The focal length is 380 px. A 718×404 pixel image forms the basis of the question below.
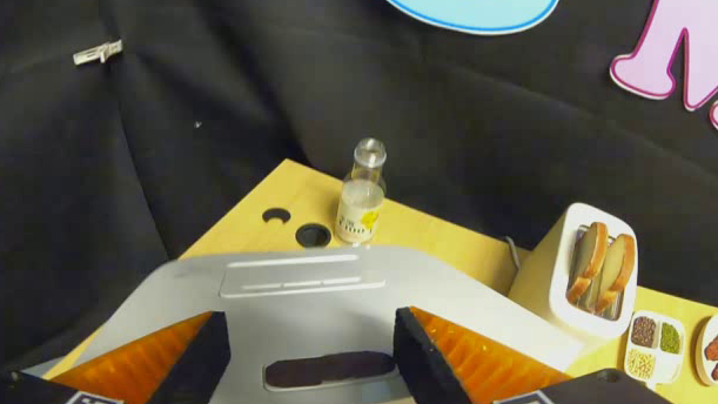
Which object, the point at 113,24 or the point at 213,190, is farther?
the point at 213,190

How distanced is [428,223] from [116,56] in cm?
70.4

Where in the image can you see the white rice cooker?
[306,289]

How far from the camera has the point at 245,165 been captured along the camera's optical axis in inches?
30.80

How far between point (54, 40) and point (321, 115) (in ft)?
1.747

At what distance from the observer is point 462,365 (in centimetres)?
11.4

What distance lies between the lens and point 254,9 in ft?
1.663

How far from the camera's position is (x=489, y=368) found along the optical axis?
0.366 ft

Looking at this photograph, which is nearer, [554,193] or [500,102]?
[500,102]

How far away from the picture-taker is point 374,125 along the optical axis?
1.991 feet

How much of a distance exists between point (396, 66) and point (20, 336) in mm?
1088

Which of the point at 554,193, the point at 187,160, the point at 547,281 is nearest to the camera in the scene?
the point at 547,281

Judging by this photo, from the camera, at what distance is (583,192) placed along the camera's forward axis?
561 mm

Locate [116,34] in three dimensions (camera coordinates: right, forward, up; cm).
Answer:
(-47.2, 55.6, 36.6)

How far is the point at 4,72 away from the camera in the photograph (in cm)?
38.7

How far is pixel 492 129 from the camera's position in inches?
21.79

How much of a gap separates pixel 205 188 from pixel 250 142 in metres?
0.212

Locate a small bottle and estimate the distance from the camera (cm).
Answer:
[361, 195], 49.4 cm

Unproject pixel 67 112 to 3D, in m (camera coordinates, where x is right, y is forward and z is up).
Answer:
(-0.562, 0.548, 0.182)
